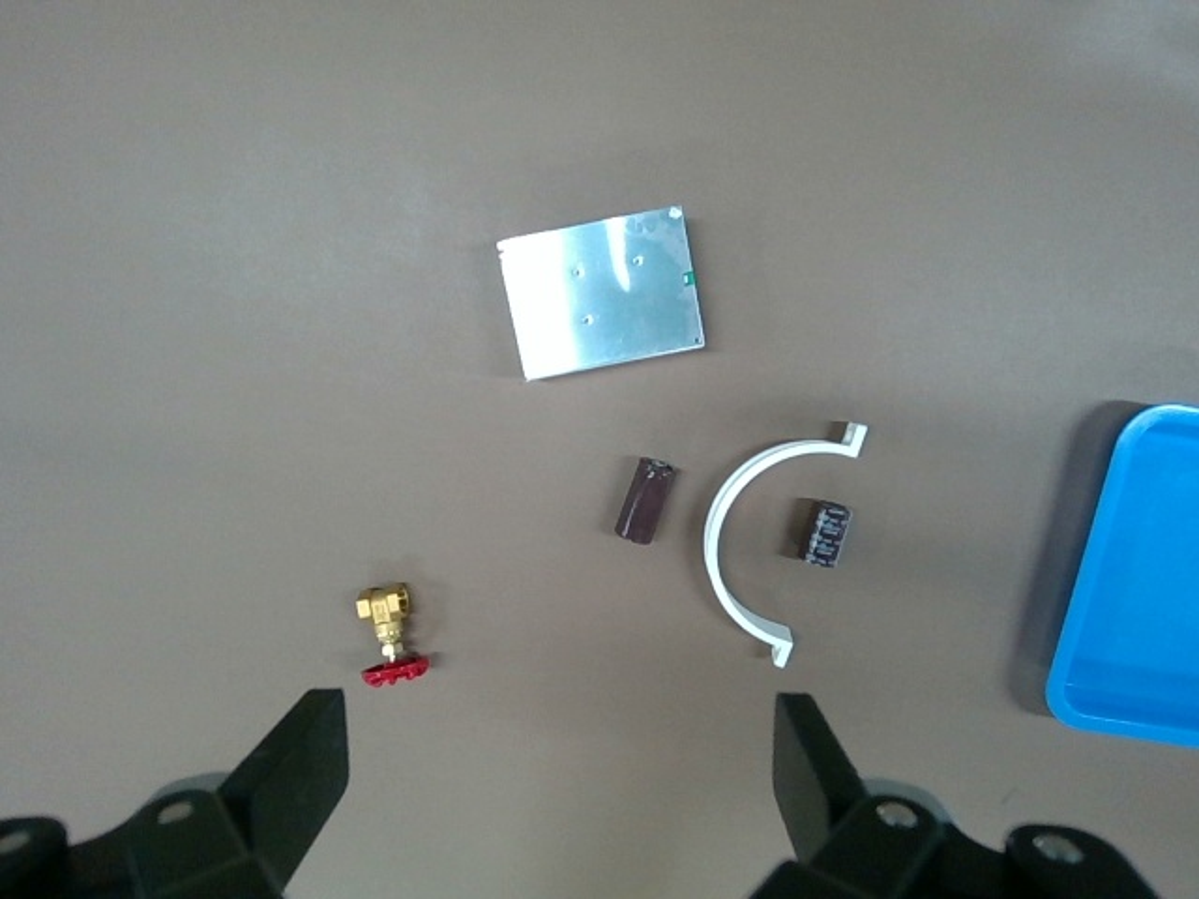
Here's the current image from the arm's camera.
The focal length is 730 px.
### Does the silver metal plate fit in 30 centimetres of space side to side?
Yes

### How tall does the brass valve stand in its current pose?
~2.1 centimetres

